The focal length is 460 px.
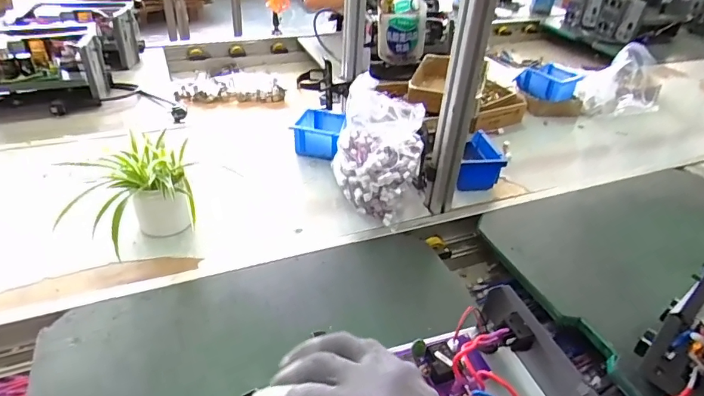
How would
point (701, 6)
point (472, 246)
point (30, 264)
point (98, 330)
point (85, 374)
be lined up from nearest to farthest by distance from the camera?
point (85, 374), point (98, 330), point (30, 264), point (472, 246), point (701, 6)

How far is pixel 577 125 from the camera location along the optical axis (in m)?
1.234

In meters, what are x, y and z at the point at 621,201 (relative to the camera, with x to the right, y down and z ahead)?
(0.487, 0.006, 0.836)

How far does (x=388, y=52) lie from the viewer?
61.8 cm

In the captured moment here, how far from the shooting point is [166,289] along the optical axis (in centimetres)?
69.7

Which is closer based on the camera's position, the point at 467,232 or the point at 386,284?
the point at 386,284

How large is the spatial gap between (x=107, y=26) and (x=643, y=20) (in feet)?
6.329

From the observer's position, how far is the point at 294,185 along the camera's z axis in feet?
3.042

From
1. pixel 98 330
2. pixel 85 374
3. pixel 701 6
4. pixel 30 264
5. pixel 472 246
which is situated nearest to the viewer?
pixel 85 374

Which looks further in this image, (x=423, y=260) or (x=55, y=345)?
(x=423, y=260)

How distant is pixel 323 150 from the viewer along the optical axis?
0.991 meters

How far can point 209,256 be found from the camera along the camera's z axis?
75.2cm

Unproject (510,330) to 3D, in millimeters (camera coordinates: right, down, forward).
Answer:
(147, 122, 429)

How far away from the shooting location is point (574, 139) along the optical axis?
48.80 inches

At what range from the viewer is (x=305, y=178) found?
37.59 inches

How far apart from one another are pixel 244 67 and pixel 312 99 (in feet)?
1.252

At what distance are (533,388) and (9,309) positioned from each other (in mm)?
690

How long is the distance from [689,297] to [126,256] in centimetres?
77.7

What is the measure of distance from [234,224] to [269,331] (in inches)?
9.60

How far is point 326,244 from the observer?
0.801 metres

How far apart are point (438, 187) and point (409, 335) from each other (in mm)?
299

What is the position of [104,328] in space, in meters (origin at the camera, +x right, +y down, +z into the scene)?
(-0.336, 0.178, 0.630)

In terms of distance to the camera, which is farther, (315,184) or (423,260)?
(315,184)
